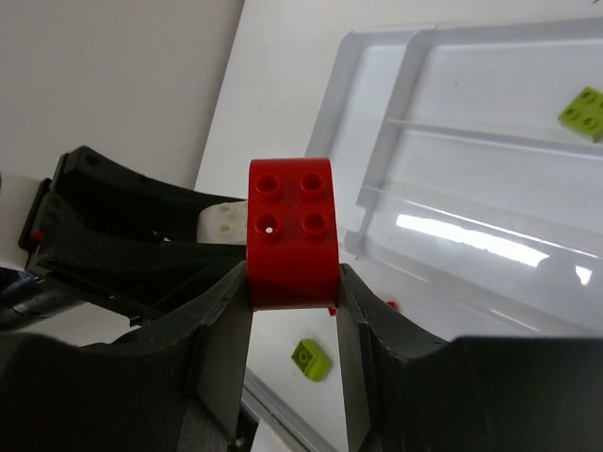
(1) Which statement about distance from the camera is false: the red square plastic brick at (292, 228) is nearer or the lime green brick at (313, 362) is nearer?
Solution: The lime green brick is nearer.
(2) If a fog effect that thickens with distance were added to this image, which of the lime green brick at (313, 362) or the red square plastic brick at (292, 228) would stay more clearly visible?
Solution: The red square plastic brick.
